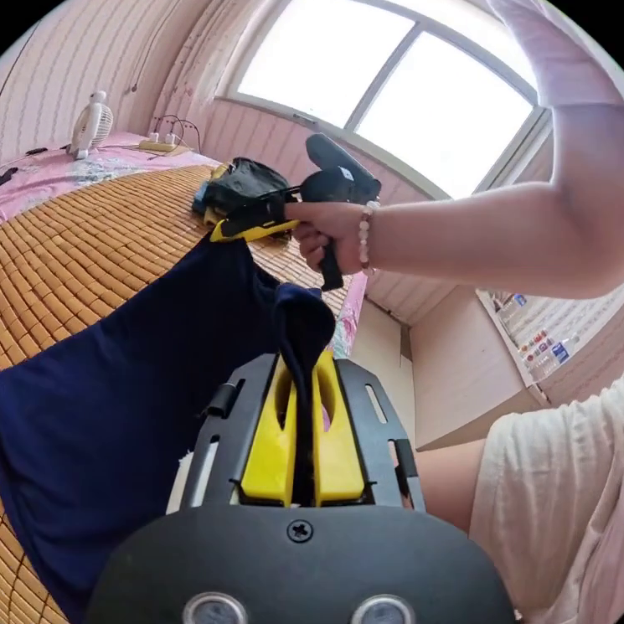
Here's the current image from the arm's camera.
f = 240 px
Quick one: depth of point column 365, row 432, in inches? 2.9 in
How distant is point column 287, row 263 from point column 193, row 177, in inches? 24.3 in
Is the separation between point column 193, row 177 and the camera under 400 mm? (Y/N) N
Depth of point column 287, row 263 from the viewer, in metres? 0.604 m
